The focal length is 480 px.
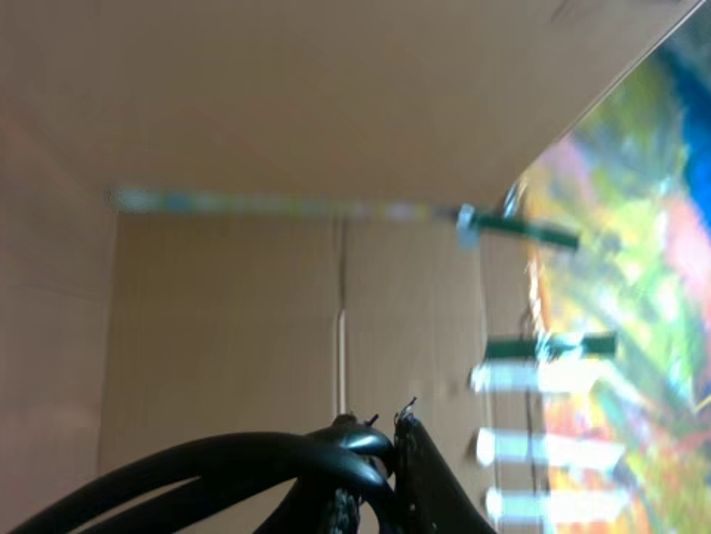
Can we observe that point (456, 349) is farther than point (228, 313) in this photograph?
Yes

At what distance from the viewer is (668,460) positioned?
1105mm

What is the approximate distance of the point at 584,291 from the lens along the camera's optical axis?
3.879ft

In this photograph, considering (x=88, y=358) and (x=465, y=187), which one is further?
(x=465, y=187)

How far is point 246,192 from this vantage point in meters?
0.946

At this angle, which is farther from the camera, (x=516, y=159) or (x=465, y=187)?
(x=465, y=187)

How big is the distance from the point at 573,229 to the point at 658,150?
0.456m

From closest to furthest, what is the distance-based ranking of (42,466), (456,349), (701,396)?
1. (42,466)
2. (456,349)
3. (701,396)

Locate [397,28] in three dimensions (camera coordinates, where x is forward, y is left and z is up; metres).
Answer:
(0.510, -0.046, 0.254)

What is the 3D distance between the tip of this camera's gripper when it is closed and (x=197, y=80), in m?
0.594

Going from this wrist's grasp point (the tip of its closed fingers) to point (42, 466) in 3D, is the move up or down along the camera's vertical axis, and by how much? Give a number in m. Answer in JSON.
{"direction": "down", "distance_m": 0.239}

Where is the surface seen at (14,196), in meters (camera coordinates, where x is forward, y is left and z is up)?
(0.609, 0.415, 0.086)

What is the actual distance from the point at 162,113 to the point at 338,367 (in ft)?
1.803

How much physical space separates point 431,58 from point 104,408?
80.4cm

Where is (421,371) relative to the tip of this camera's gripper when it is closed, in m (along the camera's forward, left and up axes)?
(0.890, -0.132, -0.181)

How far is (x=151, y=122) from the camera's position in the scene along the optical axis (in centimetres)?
68.2

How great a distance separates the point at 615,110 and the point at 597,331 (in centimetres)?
71.0

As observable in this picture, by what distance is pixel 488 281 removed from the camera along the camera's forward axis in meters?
1.057

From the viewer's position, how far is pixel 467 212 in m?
1.078

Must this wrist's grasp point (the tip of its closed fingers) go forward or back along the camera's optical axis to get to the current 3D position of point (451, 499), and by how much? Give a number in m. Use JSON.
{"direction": "back", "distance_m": 0.035}

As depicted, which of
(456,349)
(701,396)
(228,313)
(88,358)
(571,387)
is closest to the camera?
(88,358)

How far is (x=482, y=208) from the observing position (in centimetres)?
106.5

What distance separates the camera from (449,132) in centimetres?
73.2

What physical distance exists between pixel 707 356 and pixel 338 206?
1.052m

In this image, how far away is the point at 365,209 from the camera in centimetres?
104.2

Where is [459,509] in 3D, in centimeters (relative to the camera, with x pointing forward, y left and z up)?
(5.8, -1.3, -3.0)

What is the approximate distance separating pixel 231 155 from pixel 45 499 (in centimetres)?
56.0
